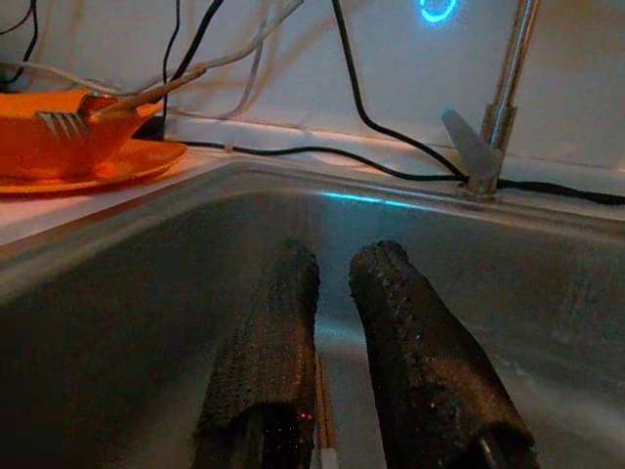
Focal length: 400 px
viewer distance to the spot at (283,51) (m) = 0.445
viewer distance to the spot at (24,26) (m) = 0.548
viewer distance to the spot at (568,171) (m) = 0.403
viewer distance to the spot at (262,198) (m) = 0.374
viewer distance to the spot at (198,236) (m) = 0.324
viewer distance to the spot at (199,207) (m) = 0.326
